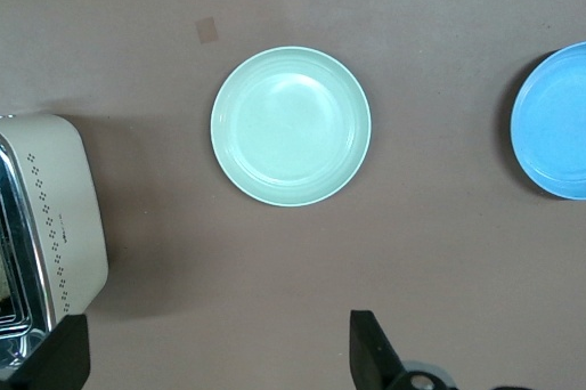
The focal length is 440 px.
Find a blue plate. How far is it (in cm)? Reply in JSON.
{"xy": [570, 119], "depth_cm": 55.9}
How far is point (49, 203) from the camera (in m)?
0.45
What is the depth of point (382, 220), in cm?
58.8
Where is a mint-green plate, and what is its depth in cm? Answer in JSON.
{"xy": [290, 126], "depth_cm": 56.4}
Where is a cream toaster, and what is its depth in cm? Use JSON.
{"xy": [53, 209], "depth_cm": 45.3}
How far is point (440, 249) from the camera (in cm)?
59.2
